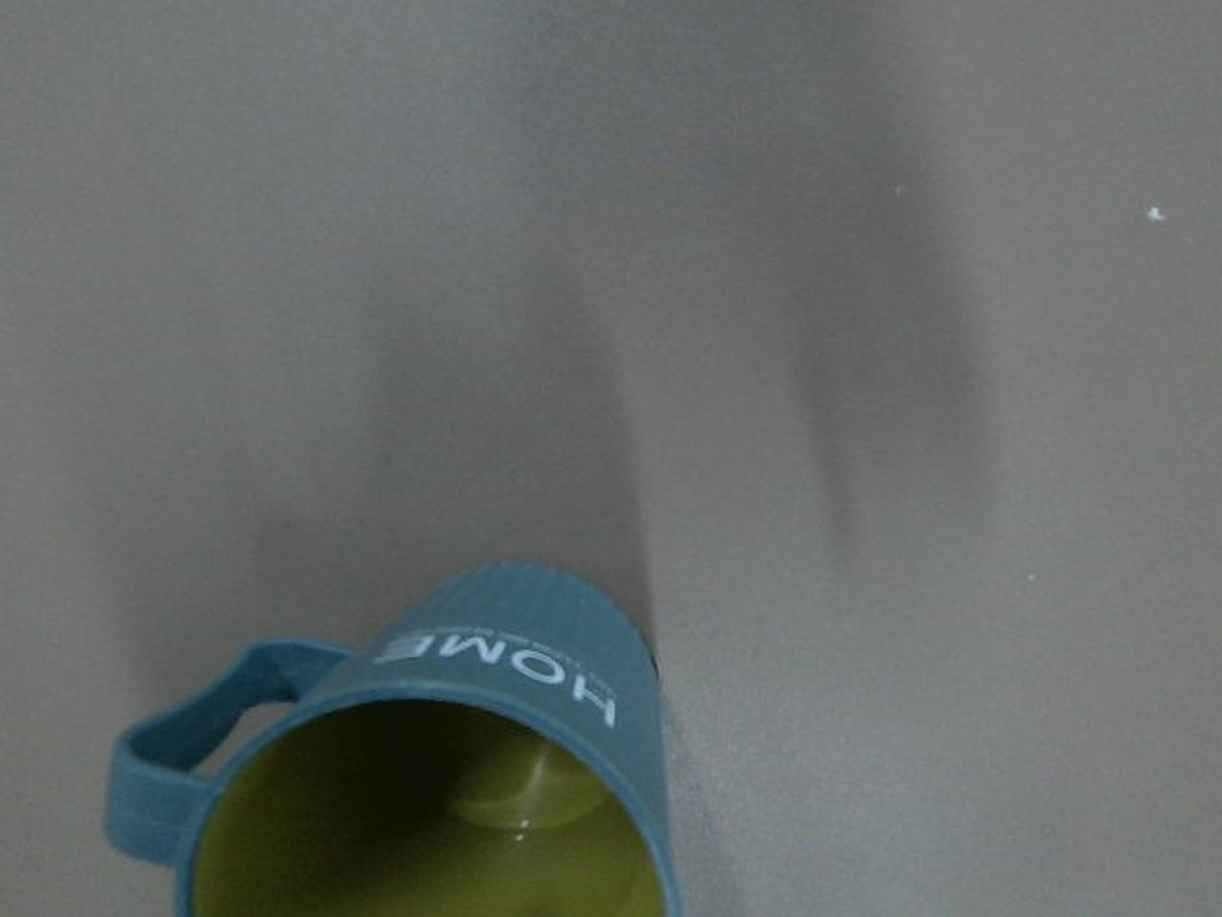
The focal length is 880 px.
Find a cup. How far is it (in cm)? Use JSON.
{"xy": [464, 765], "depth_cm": 23.8}
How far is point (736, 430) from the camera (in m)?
0.23
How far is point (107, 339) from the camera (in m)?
0.23
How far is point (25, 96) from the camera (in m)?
0.23
